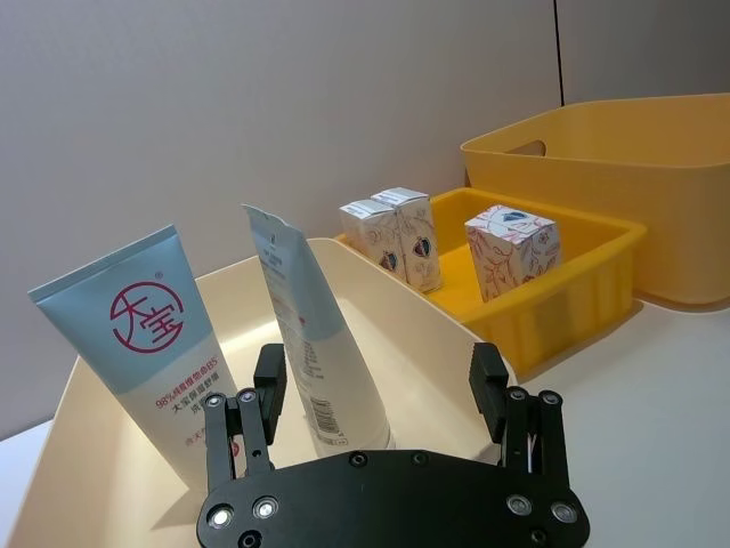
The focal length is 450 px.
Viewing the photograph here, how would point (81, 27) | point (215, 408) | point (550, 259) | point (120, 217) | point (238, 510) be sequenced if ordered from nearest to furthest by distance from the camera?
point (238, 510) → point (215, 408) → point (550, 259) → point (81, 27) → point (120, 217)

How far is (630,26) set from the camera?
577 mm

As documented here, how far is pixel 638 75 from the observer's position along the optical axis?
1.987ft

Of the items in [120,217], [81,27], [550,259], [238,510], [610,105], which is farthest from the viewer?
[610,105]

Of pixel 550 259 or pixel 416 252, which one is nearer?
pixel 550 259

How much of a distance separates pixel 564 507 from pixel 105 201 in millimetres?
433

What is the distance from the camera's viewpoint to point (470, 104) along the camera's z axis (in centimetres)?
52.3

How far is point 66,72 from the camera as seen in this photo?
369 mm

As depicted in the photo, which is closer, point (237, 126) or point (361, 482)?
point (361, 482)

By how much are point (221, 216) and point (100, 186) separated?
0.358 ft

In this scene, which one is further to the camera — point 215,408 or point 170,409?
point 170,409

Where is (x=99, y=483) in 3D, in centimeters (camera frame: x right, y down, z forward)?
(-18.0, 14.1, 30.3)

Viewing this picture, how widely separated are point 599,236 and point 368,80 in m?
0.276

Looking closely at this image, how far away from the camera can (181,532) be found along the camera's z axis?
0.282 m

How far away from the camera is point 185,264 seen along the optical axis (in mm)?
258

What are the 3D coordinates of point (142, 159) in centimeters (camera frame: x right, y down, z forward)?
(-20.4, -10.7, 41.1)

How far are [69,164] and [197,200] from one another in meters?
0.110

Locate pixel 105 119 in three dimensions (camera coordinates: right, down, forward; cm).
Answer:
(-22.7, -13.7, 39.0)

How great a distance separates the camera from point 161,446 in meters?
0.251

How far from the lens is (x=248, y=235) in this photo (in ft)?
1.545

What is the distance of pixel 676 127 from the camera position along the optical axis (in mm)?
478

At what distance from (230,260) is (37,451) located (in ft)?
0.807

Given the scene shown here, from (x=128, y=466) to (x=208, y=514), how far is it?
283mm
